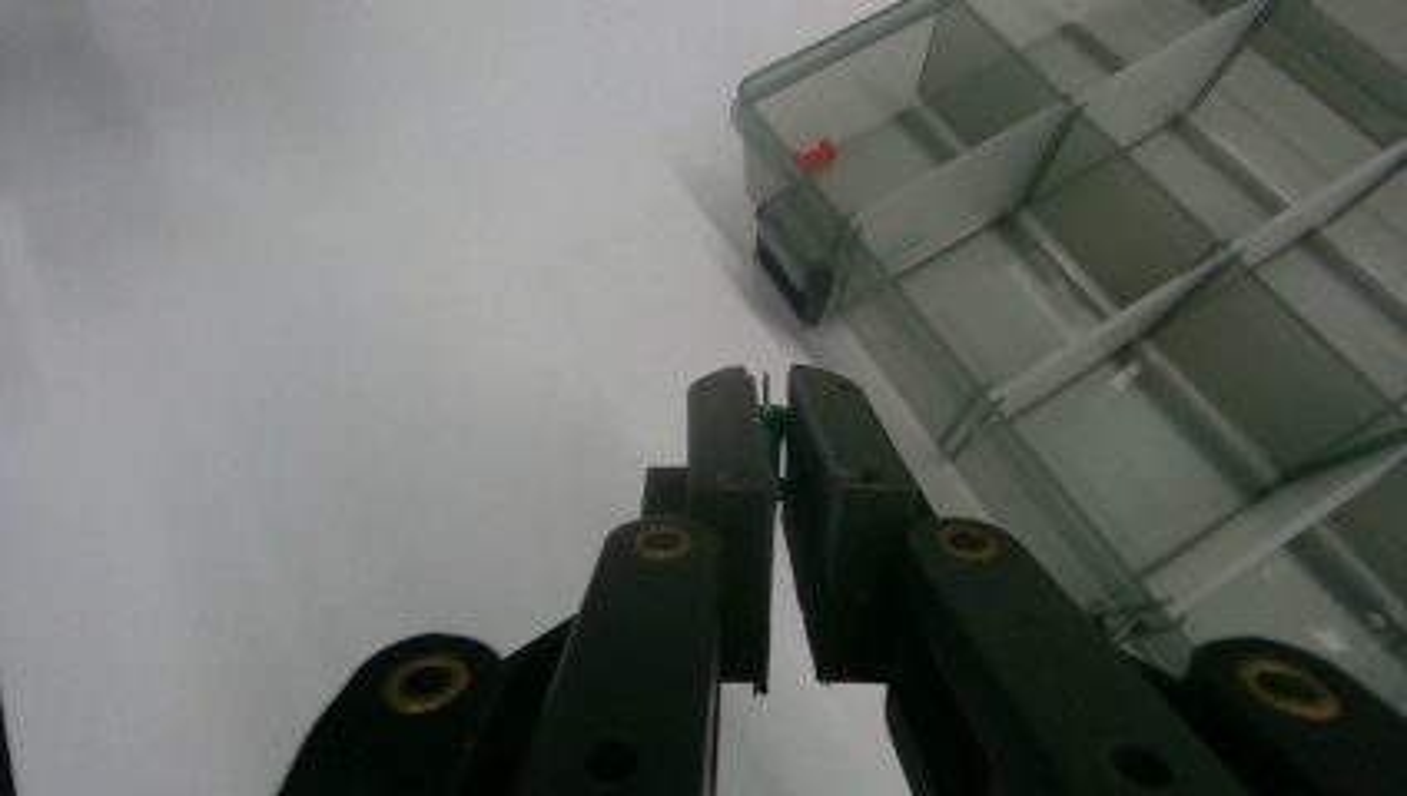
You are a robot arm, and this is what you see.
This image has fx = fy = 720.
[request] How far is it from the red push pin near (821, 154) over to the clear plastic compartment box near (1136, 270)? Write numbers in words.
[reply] nine centimetres
